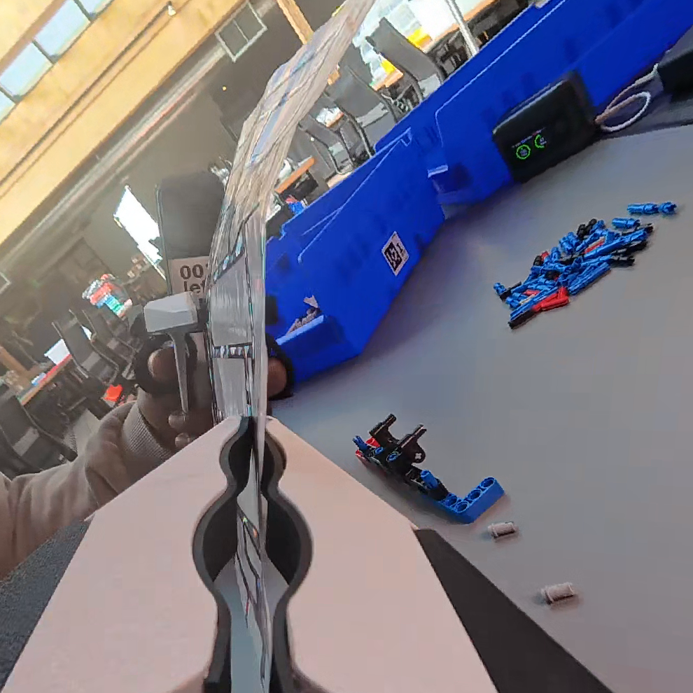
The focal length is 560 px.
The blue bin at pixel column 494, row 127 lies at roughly 629 millimetres from the camera.
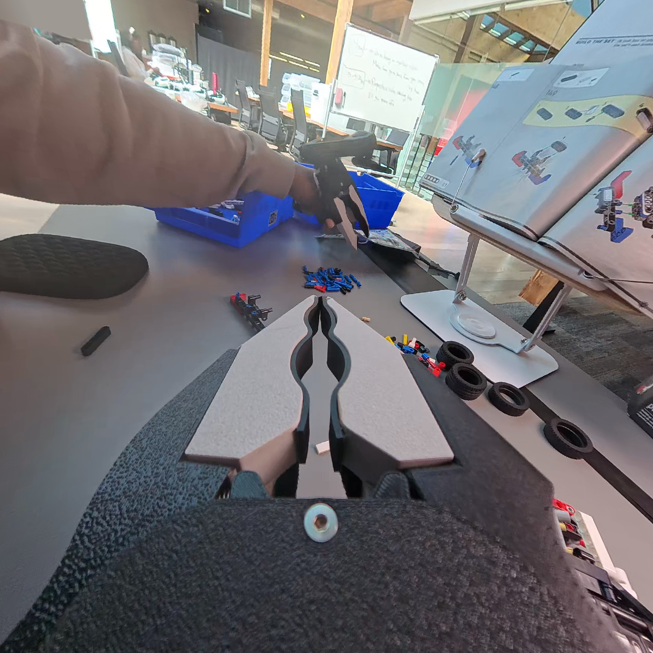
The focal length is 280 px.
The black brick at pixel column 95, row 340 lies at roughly 288 millimetres from the camera.
